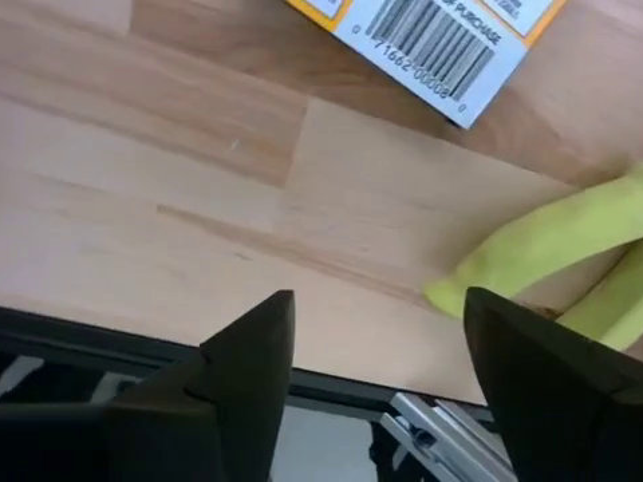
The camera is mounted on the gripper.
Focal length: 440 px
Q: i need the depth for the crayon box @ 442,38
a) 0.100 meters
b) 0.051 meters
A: a)
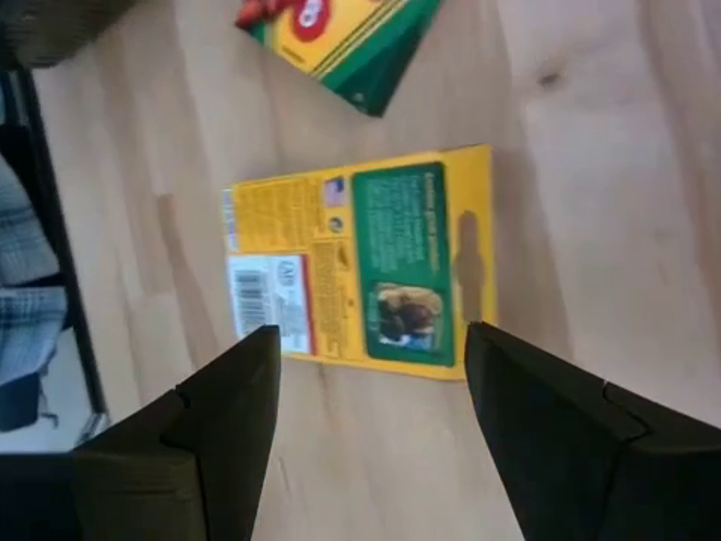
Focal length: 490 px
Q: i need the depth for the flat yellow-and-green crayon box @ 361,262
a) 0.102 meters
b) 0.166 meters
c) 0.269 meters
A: b)
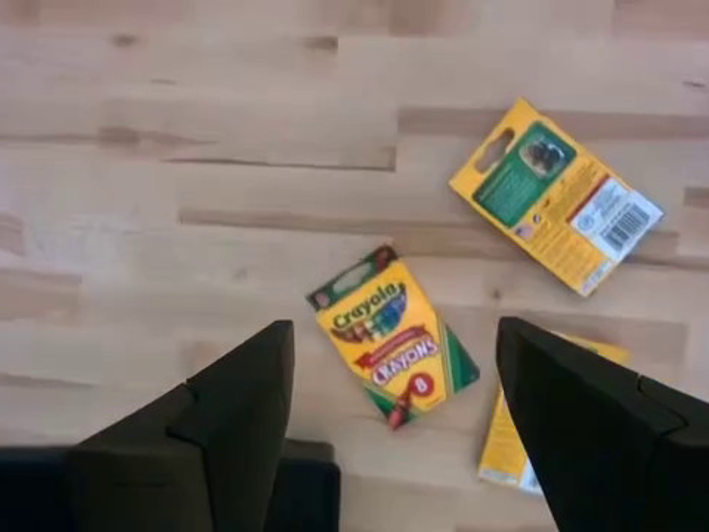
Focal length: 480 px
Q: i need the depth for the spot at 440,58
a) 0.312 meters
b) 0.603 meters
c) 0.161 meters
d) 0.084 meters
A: a)
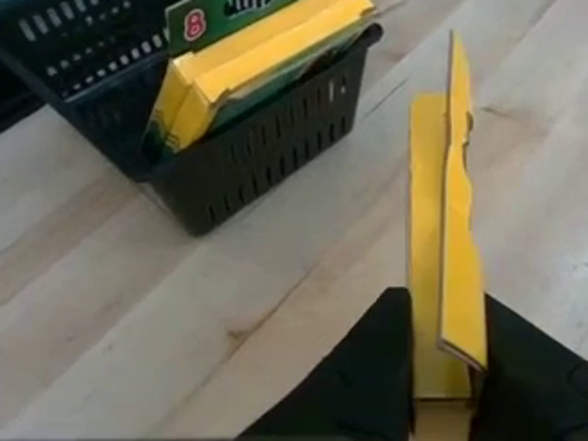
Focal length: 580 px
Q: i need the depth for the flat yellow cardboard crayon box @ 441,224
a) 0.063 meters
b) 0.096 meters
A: b)
